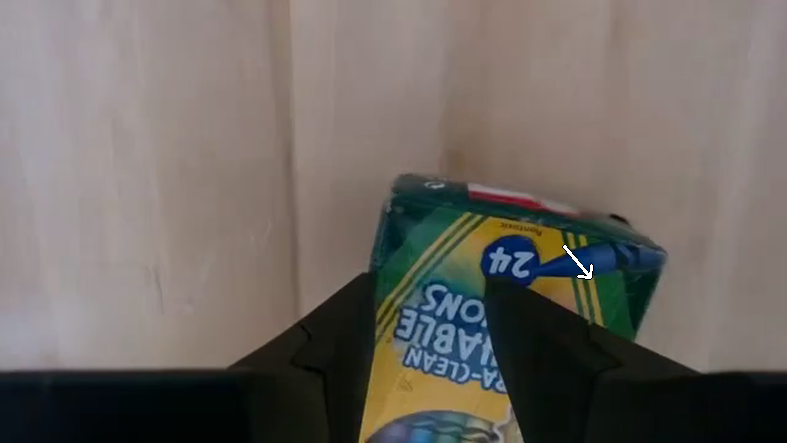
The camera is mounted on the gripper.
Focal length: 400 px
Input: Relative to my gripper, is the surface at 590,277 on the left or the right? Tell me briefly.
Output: In the photo, the surface at 590,277 is found to the right of the gripper.
